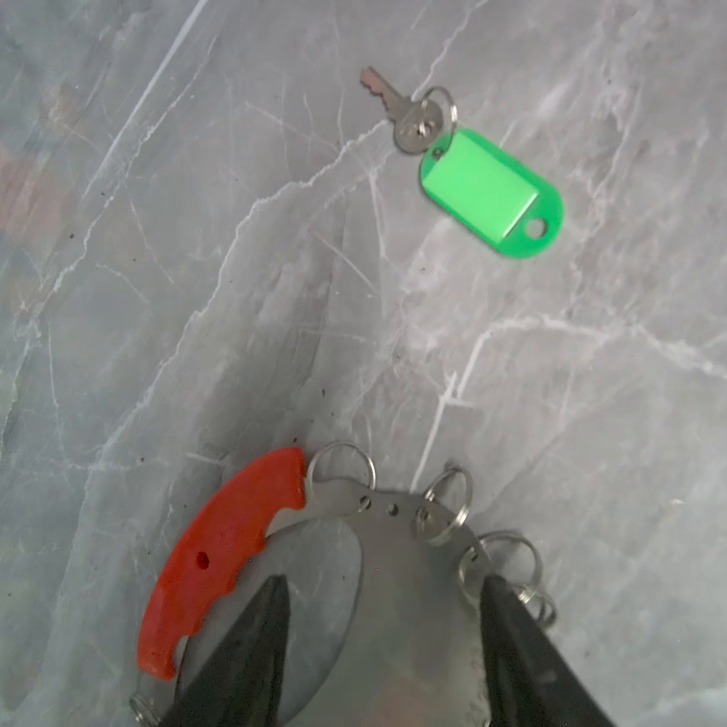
If arms enter from the left and right edges of the photo and the nearer arm always does the grasp, should the left arm take the green tag seen at (476, 180)? no
Suppose the lens faces north horizontally: is the green tag seen at (476, 180) more to the west or east of the image centre? east
